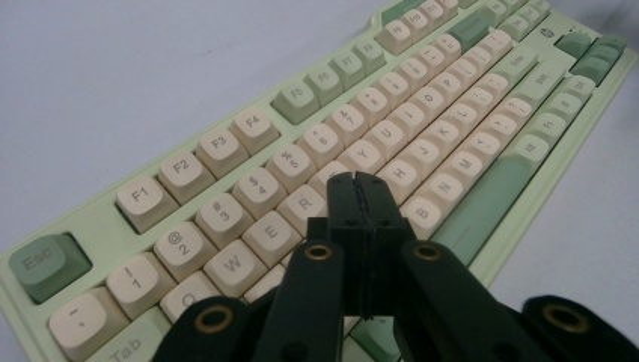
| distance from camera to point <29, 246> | 0.113m |
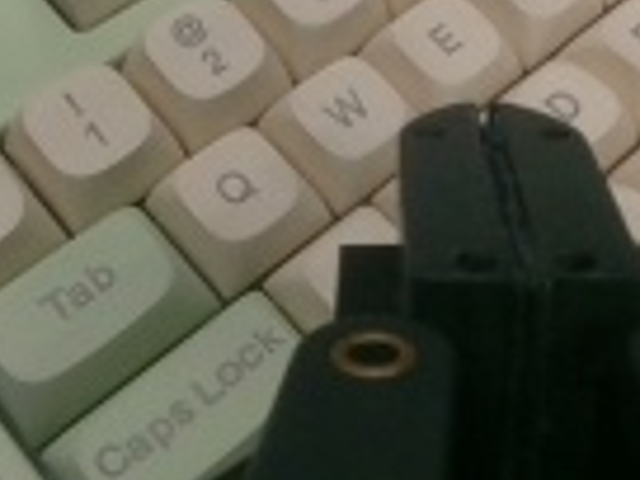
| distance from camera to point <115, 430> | 0.119m |
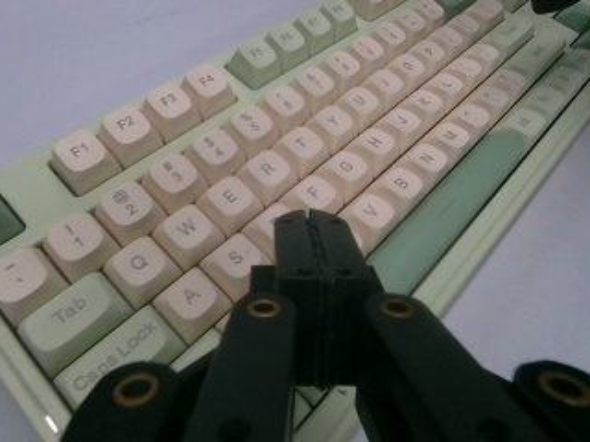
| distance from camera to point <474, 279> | 0.170m |
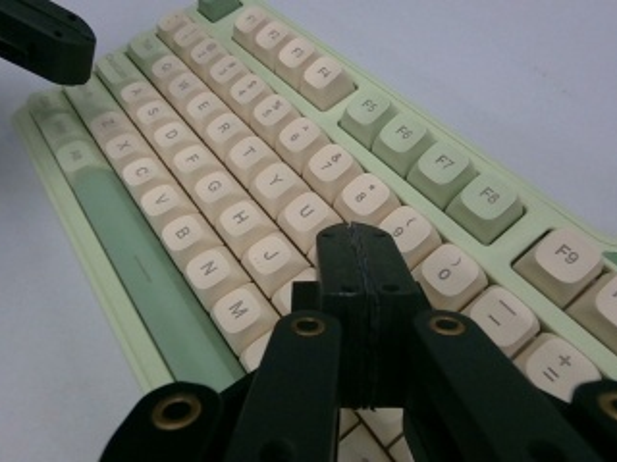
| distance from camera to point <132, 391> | 0.152m |
